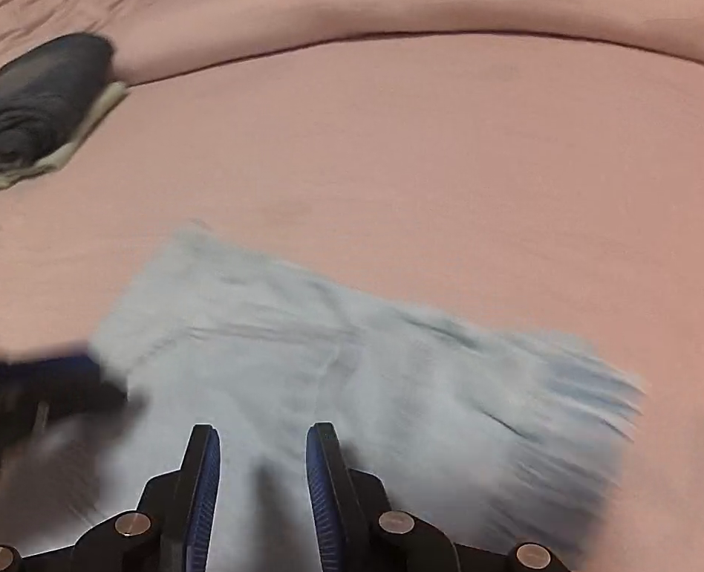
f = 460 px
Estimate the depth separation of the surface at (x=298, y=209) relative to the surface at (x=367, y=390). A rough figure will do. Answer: ~122 mm
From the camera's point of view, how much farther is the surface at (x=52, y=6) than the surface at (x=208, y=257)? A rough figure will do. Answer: ~441 mm
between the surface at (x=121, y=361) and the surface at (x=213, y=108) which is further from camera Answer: the surface at (x=213, y=108)
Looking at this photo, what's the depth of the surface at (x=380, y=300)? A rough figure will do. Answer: ~205 mm
